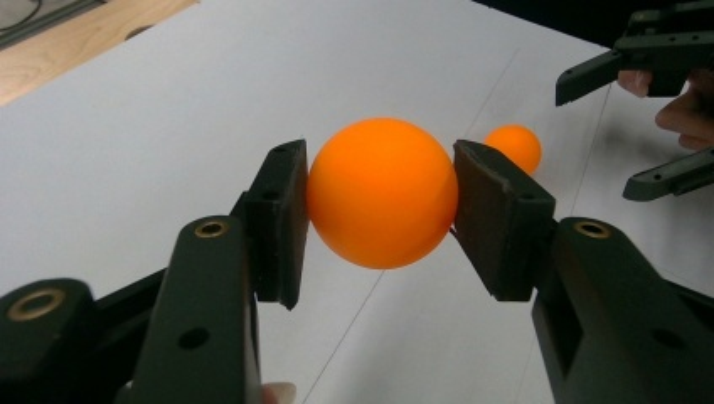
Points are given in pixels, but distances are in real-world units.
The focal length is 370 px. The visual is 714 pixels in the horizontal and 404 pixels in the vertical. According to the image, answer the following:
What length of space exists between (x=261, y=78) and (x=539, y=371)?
0.949 feet

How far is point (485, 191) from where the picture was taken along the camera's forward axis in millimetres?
88

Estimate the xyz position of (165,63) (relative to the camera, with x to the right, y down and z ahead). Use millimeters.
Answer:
(-162, -118, 307)

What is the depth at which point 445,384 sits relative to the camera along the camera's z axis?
0.187 meters

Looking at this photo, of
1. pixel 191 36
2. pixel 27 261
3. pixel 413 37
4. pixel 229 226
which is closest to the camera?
pixel 229 226

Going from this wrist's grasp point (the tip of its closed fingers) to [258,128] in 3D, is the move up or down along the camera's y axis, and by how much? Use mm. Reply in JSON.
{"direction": "up", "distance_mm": 51}

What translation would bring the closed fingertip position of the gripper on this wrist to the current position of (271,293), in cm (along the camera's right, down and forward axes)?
(-2.4, 2.6, -2.4)

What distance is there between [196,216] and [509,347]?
0.657ft

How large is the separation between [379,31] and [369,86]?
92 mm

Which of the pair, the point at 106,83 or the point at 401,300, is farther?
the point at 106,83

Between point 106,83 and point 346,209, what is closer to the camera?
point 346,209

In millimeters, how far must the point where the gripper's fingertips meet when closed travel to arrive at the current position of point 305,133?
182

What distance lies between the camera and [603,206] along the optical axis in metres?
0.266

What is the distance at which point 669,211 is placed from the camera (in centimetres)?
26.9

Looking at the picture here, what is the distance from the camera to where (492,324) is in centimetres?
20.8

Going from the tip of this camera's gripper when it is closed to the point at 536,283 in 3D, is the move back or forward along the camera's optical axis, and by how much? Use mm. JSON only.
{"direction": "back", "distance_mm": 26}

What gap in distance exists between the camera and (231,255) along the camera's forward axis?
0.218 ft

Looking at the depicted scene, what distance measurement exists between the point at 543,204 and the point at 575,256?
0.014m

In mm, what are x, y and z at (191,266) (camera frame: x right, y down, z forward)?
(-29, 11, 63)

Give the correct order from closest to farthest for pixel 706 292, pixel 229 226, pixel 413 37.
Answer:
1. pixel 229 226
2. pixel 706 292
3. pixel 413 37

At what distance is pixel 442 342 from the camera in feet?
0.654

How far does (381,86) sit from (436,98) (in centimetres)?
5.0

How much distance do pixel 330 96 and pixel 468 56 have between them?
0.509 feet

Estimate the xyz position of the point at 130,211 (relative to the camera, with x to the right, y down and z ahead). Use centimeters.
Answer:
(-14.1, 0.6, 22.6)

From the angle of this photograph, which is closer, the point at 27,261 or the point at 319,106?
the point at 27,261

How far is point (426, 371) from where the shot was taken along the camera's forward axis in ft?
0.624

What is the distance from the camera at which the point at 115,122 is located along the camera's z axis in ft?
0.870
